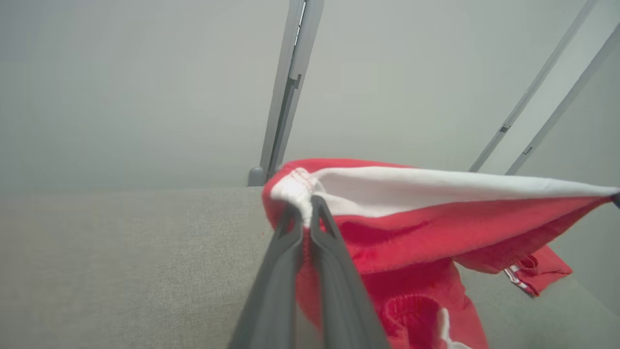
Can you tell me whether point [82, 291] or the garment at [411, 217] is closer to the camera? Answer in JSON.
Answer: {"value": "garment at [411, 217]"}
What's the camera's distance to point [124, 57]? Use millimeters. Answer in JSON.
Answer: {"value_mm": 419}
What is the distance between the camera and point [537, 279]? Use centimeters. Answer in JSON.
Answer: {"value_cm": 35.6}
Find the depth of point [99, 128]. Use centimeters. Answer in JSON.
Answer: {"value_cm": 46.9}
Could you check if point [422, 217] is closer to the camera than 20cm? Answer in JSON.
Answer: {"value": true}
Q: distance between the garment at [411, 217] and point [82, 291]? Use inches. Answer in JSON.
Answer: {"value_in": 10.4}
